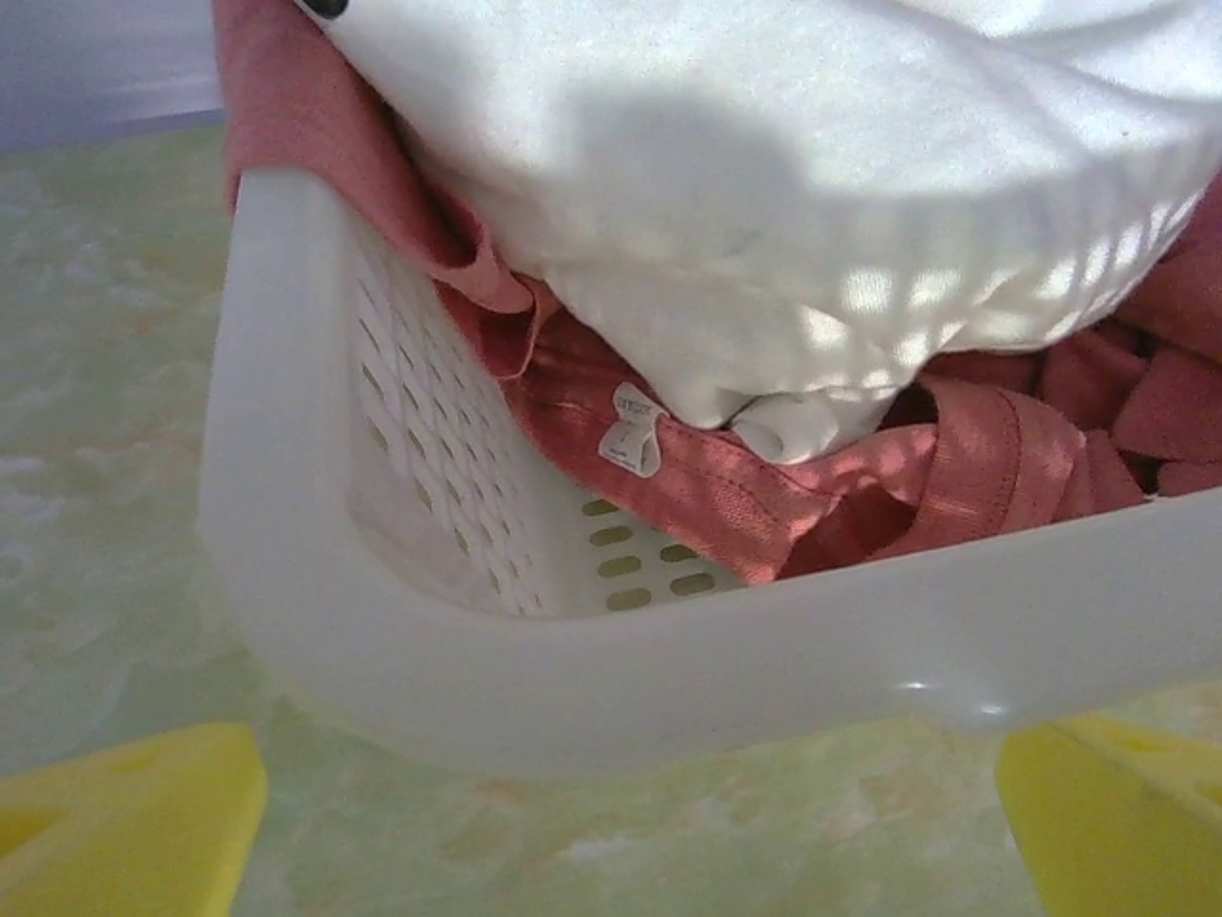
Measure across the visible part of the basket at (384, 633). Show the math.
Physical size ≈ 9.1 cm
Edge pixels: (207, 413), (1076, 710)
Size in pixels = √((1076 − 207)² + (710 − 413)²) = 918 px
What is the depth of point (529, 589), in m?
0.15
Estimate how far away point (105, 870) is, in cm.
6.8
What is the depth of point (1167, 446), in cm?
17.7
